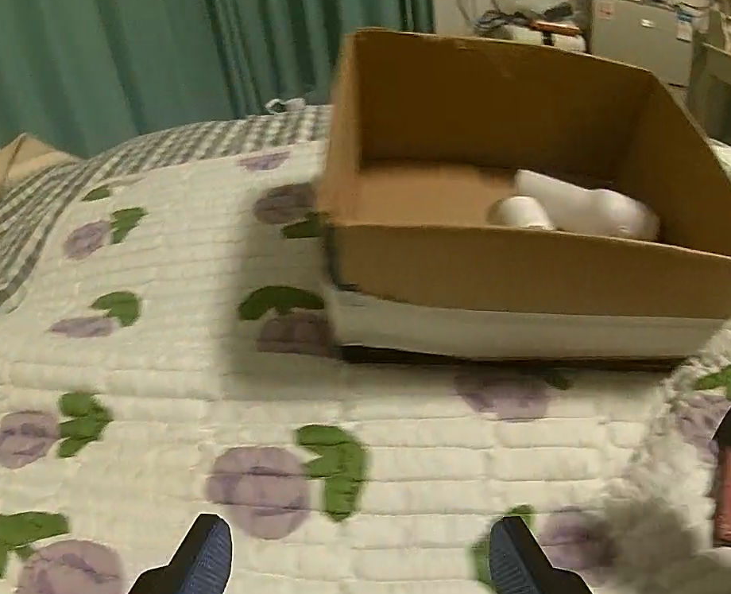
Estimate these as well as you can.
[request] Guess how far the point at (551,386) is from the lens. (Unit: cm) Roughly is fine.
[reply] Roughly 24 centimetres.
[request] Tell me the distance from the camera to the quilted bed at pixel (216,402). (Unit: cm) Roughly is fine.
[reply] Roughly 23 centimetres.
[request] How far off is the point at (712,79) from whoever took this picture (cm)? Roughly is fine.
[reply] Roughly 151 centimetres.
